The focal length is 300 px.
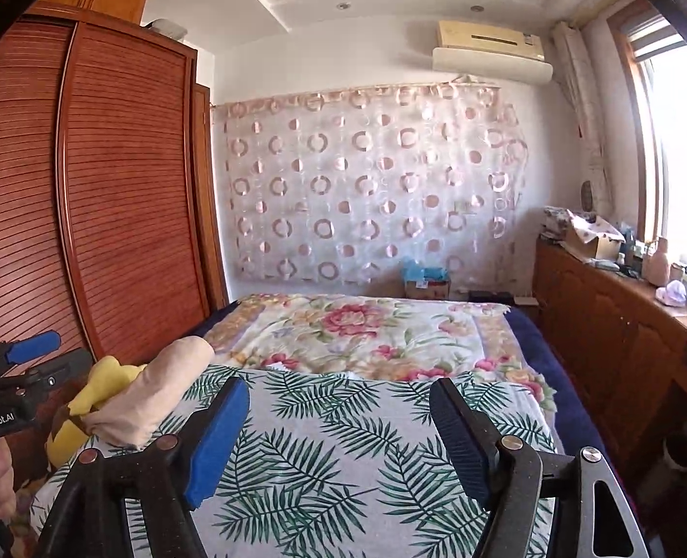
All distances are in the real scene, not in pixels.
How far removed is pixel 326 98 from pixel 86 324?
192.7 cm

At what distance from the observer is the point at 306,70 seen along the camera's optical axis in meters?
1.80

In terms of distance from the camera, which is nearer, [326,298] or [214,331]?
[214,331]

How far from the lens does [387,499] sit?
0.24 meters

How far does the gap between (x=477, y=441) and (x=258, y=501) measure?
279mm

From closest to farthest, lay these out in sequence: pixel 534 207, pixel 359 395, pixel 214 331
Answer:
1. pixel 359 395
2. pixel 214 331
3. pixel 534 207

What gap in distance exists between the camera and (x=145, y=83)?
78.3 centimetres

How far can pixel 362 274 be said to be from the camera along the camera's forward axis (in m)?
2.15

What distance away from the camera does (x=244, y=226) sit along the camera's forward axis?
7.182 feet

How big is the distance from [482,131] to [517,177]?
396 mm

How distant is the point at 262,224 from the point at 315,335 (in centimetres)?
127.6

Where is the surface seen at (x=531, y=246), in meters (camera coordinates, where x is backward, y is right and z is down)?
(-1.869, 1.355, -0.261)

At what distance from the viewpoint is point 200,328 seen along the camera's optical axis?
1236 mm

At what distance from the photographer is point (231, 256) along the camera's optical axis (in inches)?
89.55

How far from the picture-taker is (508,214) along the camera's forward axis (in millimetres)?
1831

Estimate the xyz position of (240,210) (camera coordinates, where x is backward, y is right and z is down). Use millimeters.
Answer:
(-2153, -769, -524)

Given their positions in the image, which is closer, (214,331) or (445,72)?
(214,331)
